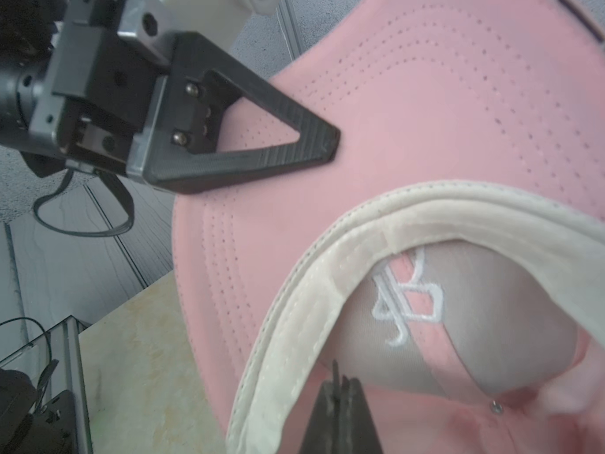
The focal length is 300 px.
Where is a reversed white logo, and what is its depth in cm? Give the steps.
Location: (391, 308)
Edges: (372, 315), (434, 284)
Size in pixels = √((434 - 372)² + (315 - 284)²) = 69 px
Actual size ≈ 2.5 cm
Depth = focal length × actual size / size in pixels = 300 × 2.5 / 69 = 10.9 cm
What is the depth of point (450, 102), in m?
0.104
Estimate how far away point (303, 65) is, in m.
0.138
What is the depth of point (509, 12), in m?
0.093
